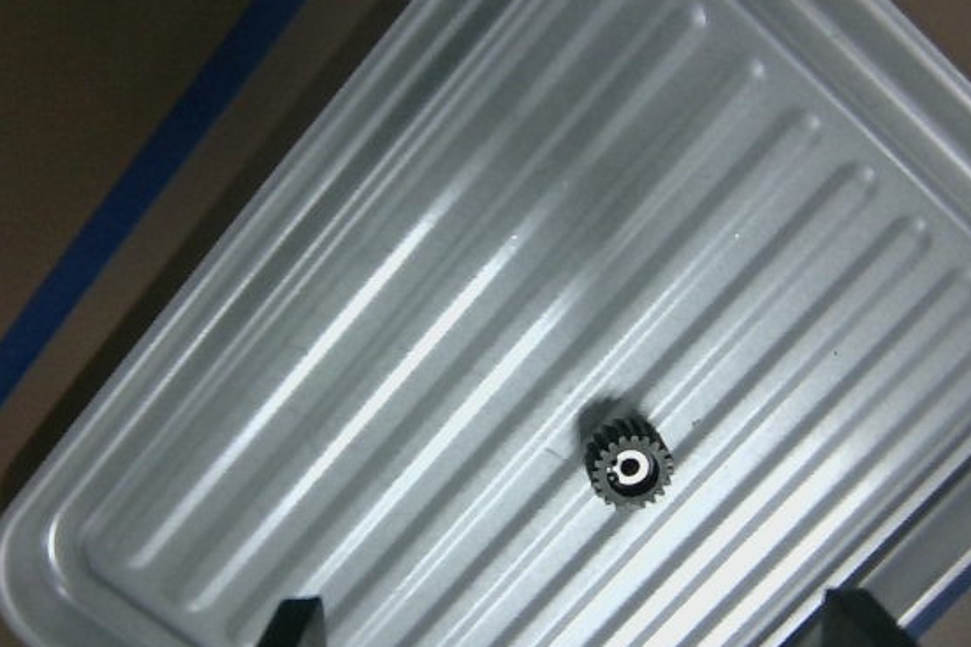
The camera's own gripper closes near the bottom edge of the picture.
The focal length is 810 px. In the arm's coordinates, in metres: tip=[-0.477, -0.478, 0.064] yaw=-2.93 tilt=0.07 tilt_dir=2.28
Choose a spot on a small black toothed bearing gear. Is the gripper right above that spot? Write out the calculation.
Small black toothed bearing gear: pixel (628, 454)
Spot straight below the gripper: (547, 501)
Error right in the picture ≈ 0.020 m
Error up in the picture ≈ 0.016 m
Picture right, in the arm's axes = (cos(yaw), sin(yaw)) = (cos(-2.93), sin(-2.93)) = (-0.978, -0.210)
Picture up, in the arm's axes = (-sin(yaw), cos(yaw)) = (0.210, -0.978)
Move = error right · picture right + error up · picture up = 0.020 · (-0.978, -0.210) + 0.016 · (0.210, -0.978) = (-0.016, -0.020) m
Target = tip + move = (-0.477, -0.478) + (-0.016, -0.020) = (-0.493, -0.498) m
Distance to move = √((-0.016)² + (-0.020)²) = 0.026 m
Lined up (within 0.02 m)? 0.026 ≥ 0.02, so no
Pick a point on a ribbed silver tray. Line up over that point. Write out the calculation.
Ribbed silver tray: pixel (651, 164)
Spot straight below the gripper: (547, 501)
Error right in the picture ≈ 0.026 m
Error up in the picture ≈ 0.089 m
Picture right, in the arm's axes = (cos(yaw), sin(yaw)) = (cos(-2.93), sin(-2.93)) = (-0.978, -0.210)
Picture up, in the arm's axes = (-sin(yaw), cos(yaw)) = (0.210, -0.978)
Move = error right · picture right + error up · picture up = 0.026 · (-0.978, -0.210) + 0.089 · (0.210, -0.978) = (-0.007, -0.093) m
Target = tip + move = (-0.477, -0.478) + (-0.007, -0.093) = (-0.484, -0.571) m
Distance to move = √((-0.007)² + (-0.093)²) = 0.093 m
Lined up already (within 0.02 m)? 0.093 ≥ 0.02, so no
